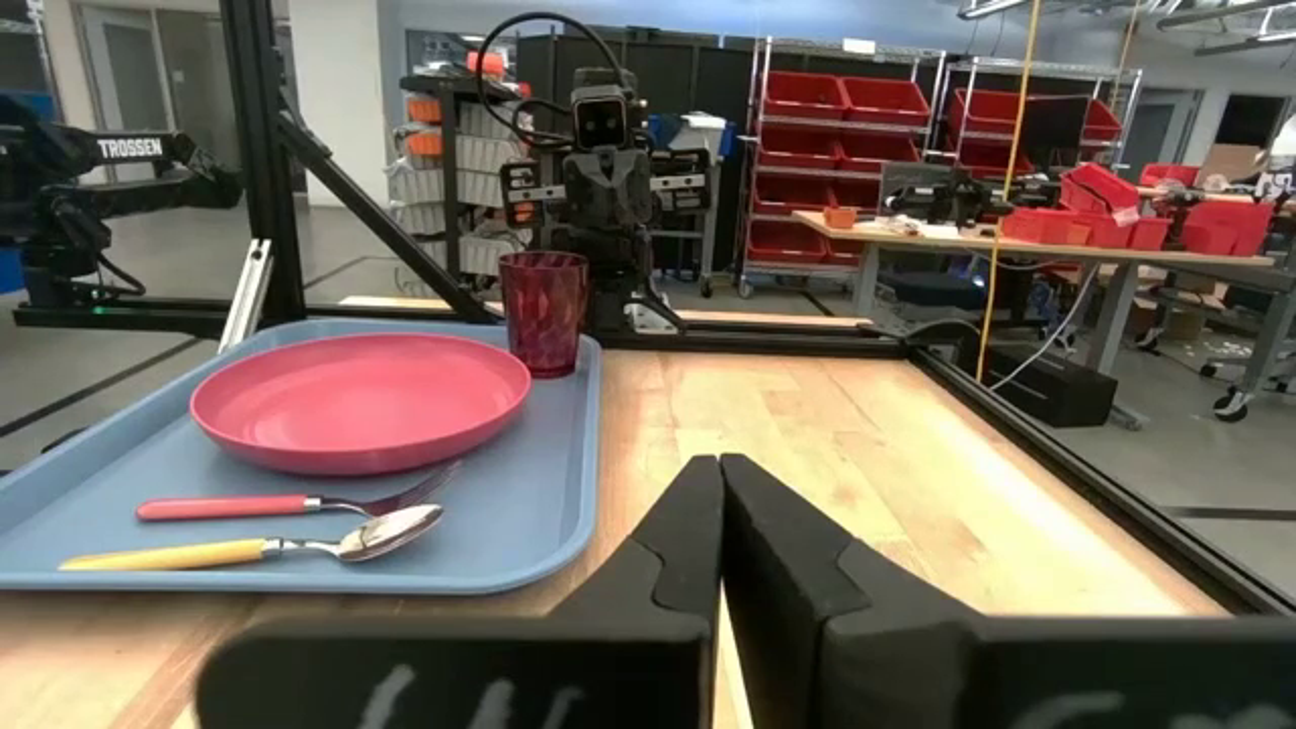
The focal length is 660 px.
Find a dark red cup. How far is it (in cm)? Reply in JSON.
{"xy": [541, 274], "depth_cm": 59.9}
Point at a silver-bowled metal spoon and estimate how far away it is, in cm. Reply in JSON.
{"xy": [393, 529], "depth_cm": 36.4}
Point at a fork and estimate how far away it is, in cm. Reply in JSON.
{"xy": [158, 509], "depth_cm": 38.4}
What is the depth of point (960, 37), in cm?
464.2
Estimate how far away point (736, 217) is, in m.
4.615
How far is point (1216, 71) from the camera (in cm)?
473.3
